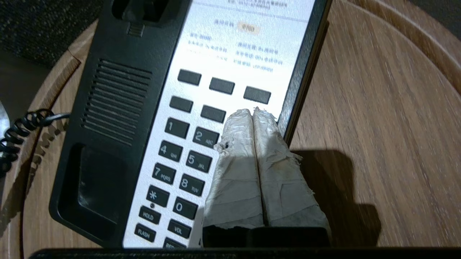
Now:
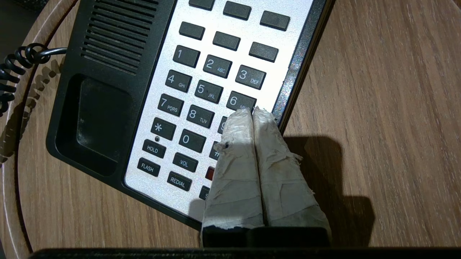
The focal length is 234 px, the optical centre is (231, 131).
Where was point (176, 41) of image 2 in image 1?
[167, 113]
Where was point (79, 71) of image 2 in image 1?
[79, 140]
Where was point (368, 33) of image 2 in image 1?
[352, 90]
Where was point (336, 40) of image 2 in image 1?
[322, 96]
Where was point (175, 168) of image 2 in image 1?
[170, 234]
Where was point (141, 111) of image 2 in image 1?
[137, 178]
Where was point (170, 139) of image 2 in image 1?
[165, 206]
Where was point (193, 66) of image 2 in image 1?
[184, 137]
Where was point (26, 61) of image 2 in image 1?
[31, 125]
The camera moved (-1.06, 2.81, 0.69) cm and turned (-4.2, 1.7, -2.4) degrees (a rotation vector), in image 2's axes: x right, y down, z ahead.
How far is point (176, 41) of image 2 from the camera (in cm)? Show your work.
Match in image 1: (167, 113)
Lens distortion: small
Corrected for the turn = (167, 113) rotated by (4.2, -1.7, 2.4) degrees = (160, 93)
Parallax in y = 93 − 41 = 52 px
Pixels from centre = 93 − 131 = -38 px
Depth = (focal length × move down − pixels from centre × move ahead) / parallax = (234 × 2.81 − (-38) × 0.69) / 52 = (657.54 − (-26.22)) / 52 = 683.76 / 52 = 13.1 cm
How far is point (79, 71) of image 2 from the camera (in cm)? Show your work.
Match in image 1: (79, 140)
Lens distortion: small
Corrected for the turn = (79, 140) rotated by (4.2, -1.7, 2.4) degrees = (69, 116)
Parallax in y = 116 − 71 = 45 px
Pixels from centre = 116 − 131 = -15 px
Depth = (focal length × move down − pixels from centre × move ahead) / parallax = (234 × 2.81 − (-15) × 0.69) / 45 = (657.54 − (-10.35)) / 45 = 667.89 / 45 = 14.8 cm
